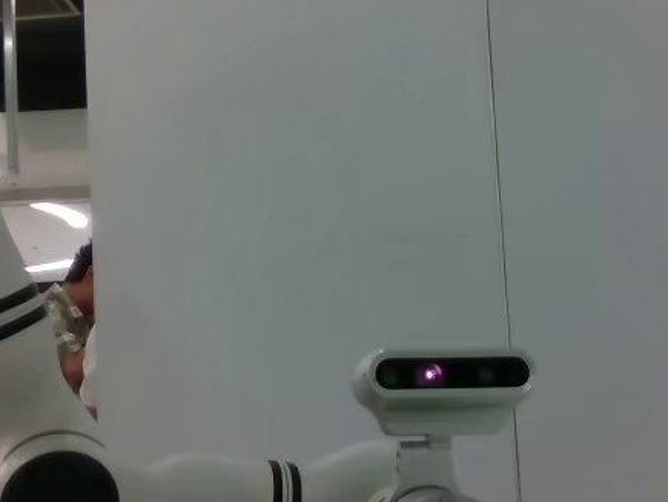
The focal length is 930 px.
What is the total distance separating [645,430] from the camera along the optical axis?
76.6 cm

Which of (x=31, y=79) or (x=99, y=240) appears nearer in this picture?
(x=99, y=240)

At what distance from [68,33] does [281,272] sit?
11.939 feet

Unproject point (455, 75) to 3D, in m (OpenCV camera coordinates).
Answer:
(0.109, -0.157, 0.836)

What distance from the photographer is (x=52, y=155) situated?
3950 millimetres

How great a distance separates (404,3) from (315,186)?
18.5cm

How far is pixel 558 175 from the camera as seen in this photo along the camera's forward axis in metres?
0.807

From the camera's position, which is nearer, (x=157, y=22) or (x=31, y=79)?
(x=157, y=22)

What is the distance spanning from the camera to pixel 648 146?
2.617 ft

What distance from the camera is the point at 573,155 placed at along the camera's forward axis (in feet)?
2.649

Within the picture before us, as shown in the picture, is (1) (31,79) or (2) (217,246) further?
(1) (31,79)

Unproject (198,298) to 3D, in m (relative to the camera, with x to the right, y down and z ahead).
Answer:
(-0.122, 0.043, 0.853)

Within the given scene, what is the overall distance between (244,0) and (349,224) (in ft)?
0.770

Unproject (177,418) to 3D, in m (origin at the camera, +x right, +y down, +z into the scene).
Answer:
(-0.139, 0.150, 0.839)

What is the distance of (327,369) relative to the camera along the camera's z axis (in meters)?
0.821

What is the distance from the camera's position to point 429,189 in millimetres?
826

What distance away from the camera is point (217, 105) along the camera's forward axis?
2.877 feet

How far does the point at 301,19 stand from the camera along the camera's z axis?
0.871 metres

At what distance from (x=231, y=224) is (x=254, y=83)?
133 millimetres

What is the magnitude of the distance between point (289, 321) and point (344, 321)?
0.050m

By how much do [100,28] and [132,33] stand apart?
0.108 feet
